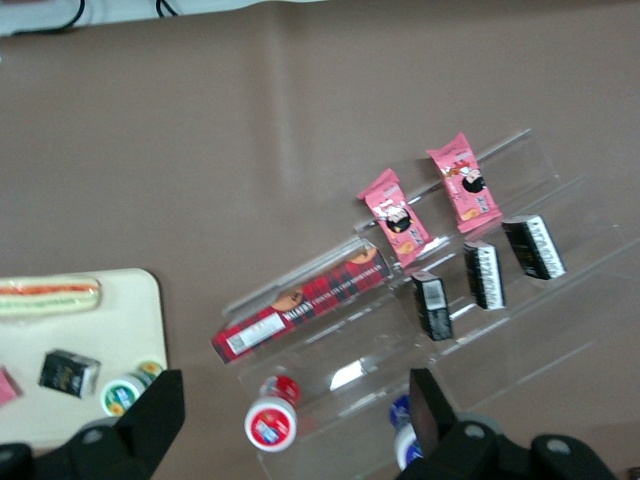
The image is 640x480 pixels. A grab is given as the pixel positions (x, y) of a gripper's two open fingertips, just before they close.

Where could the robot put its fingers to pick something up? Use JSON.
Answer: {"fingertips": [[455, 281], [505, 265]]}

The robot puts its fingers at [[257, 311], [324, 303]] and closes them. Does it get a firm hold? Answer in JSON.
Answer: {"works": false, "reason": "too_narrow"}

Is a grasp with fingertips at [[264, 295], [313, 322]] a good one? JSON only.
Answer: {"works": true}

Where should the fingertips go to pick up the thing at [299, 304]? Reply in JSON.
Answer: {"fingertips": [[289, 280], [313, 323]]}

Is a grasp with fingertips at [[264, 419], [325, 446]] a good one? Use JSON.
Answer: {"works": false, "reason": "finger_hits_object"}

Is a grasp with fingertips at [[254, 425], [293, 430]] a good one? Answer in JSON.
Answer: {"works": false, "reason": "too_narrow"}

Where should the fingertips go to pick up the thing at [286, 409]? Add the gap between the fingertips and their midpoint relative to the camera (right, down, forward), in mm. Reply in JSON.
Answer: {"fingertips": [[243, 404], [307, 424]], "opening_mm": 79, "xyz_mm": [-58, 204, 450]}

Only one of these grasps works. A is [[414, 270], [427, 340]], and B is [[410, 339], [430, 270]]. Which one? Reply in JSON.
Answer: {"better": "A", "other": "slips"}

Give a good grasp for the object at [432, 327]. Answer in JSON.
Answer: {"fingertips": [[408, 309], [450, 300]]}

